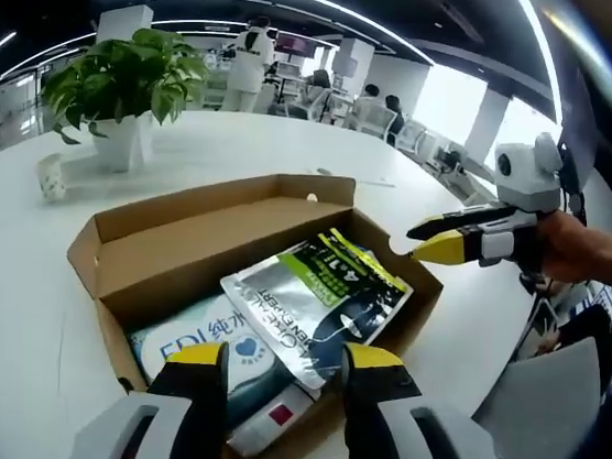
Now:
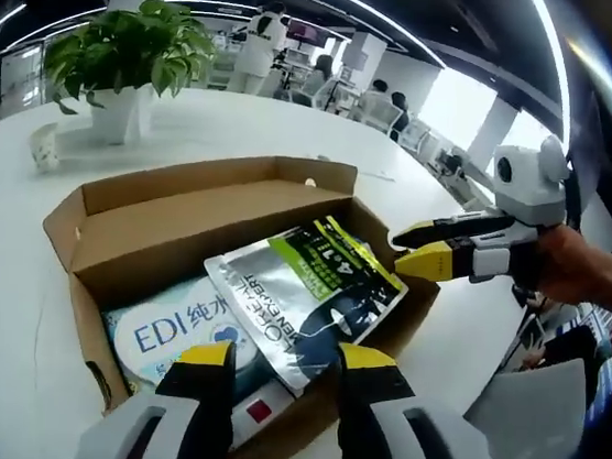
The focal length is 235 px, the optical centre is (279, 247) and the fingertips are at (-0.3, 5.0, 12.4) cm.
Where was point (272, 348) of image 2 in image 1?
[288, 355]
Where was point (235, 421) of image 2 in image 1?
[257, 425]
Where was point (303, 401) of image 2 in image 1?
[322, 402]
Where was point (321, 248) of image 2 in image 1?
[328, 259]
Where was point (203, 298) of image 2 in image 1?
[222, 314]
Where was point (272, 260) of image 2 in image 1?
[283, 274]
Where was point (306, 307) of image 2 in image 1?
[317, 315]
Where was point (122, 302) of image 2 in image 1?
[145, 322]
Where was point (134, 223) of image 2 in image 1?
[150, 249]
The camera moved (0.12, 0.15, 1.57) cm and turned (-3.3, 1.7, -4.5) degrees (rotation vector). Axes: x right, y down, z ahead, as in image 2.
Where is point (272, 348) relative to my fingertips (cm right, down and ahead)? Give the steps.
Same point in image 1: (288, 355)
Lens distortion: small
Without the rotation = (288, 355) rotated by (3.3, -1.7, 4.5) degrees = (273, 339)
Shift in y = 339 - 348 = -9 px, too small to triangulate
Depth ≈ 14.6 cm
Right of the camera ≈ -0.5 cm
Down from the camera ≈ 6.8 cm
From the fingertips = (right, down, depth) - fingertips = (-0.5, 6.8, 14.6) - (-0.3, 5.0, 12.4) = (-0.2, 1.8, 2.2) cm
Would closing now pinch that exact spot? no
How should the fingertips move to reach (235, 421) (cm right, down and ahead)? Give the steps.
Same point in image 1: (257, 425)
Lens distortion: too large to triangulate
Depth ≈ 13.3 cm
Right of the camera ≈ -3.2 cm
Down from the camera ≈ 12.6 cm
From the fingertips = (right, down, depth) - fingertips = (-3.2, 12.6, 13.3) - (-0.3, 5.0, 12.4) = (-2.9, 7.6, 0.9) cm
Would closing now pinch that exact spot? no
